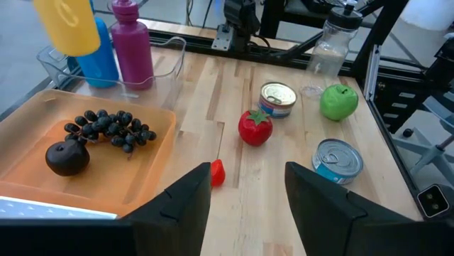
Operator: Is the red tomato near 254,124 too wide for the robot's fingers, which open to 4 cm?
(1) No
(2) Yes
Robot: (2)
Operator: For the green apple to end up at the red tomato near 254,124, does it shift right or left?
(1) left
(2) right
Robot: (1)
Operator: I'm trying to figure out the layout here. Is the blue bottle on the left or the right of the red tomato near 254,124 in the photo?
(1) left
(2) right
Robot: (1)
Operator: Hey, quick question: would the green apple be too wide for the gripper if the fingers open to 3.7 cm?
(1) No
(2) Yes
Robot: (2)
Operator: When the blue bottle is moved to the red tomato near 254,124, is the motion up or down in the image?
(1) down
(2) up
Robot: (1)
